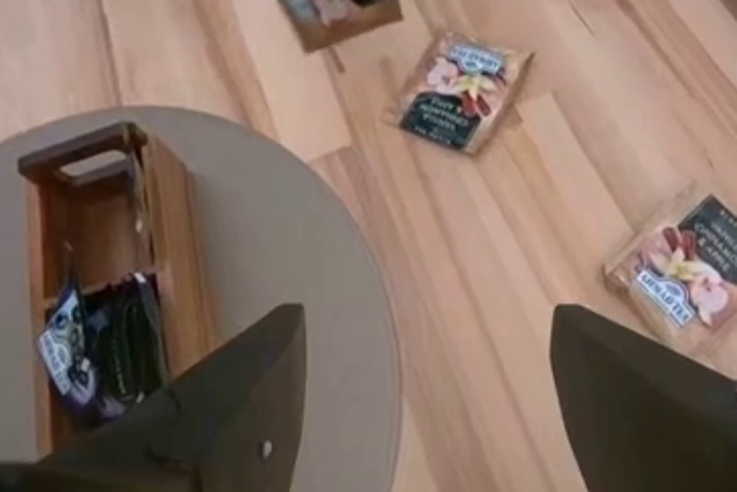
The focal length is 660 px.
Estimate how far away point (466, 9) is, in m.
0.421
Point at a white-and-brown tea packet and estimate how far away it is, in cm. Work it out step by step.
Position in the image: (462, 86)
Edges: (419, 66), (503, 111)
Size in pixels = √((503 − 419)² + (111 − 66)²) = 95 px
Real size ≈ 6.0 cm
Depth = focal length × real size / size in pixels = 660 × 6.0 / 95 = 41.7 cm
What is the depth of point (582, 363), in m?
0.094
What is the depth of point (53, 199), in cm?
37.2
